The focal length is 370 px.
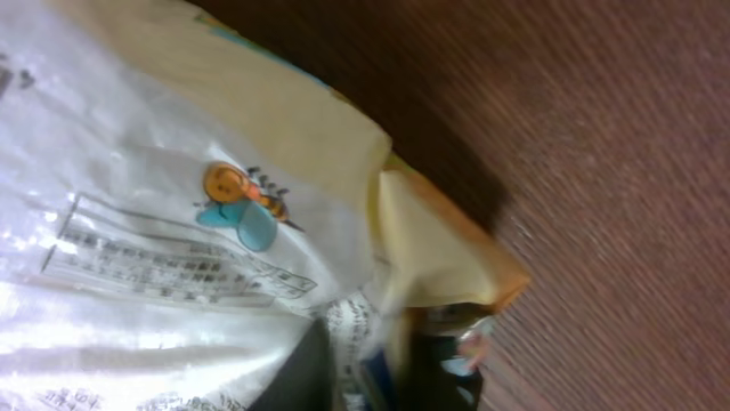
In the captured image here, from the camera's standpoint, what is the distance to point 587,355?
0.373ft

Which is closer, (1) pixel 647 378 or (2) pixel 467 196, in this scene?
(2) pixel 467 196

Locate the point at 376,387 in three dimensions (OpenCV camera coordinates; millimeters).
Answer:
(3, 40, 80)

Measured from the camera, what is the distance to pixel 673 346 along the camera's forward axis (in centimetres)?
11.3

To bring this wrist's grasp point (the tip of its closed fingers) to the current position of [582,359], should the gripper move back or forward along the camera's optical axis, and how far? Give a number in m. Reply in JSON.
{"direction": "forward", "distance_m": 0.020}

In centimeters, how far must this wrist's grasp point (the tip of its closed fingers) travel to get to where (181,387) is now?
4.8

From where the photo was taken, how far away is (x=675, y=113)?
89mm

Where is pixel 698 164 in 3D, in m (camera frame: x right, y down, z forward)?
(0.086, -0.010, 0.093)

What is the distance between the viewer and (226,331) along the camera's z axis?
0.091 metres

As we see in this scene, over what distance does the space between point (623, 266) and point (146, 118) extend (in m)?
0.125

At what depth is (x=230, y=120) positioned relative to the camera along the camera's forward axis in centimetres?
7.5

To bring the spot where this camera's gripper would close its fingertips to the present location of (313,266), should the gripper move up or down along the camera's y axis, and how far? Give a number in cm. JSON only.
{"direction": "up", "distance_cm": 2.1}

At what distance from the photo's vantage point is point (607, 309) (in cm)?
10.8

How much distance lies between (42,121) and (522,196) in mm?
110

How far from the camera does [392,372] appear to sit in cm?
8.0

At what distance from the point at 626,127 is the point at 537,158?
0.022 metres

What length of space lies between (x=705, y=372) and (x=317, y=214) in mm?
134

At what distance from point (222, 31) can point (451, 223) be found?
64 mm

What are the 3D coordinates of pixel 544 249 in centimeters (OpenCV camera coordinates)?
(5.0, 1.2, 10.1)

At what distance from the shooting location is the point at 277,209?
78 millimetres

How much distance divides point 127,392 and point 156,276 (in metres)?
0.036

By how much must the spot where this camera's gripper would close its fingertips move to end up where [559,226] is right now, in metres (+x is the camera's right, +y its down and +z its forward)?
(0.053, -0.029, 0.004)

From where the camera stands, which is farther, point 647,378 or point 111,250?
point 647,378

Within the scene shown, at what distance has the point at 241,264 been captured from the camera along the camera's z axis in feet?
0.274
